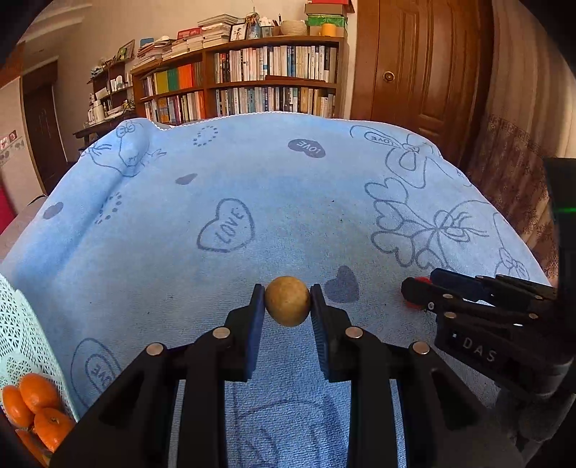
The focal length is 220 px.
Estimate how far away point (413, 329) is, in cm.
14.5
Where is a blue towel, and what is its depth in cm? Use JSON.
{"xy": [252, 187], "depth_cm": 27.3}
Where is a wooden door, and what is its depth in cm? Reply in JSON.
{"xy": [421, 72], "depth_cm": 82.4}
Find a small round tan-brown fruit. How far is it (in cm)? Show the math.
Location: (287, 301)
Edges: (287, 275), (287, 327)
Span in pixels = 327 - 275 = 52 px
Real span ≈ 2.7 cm
Depth = focal length × real span / span in pixels = 220 × 2.7 / 52 = 11.4 cm
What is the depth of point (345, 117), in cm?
118.5
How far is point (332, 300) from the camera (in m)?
0.167
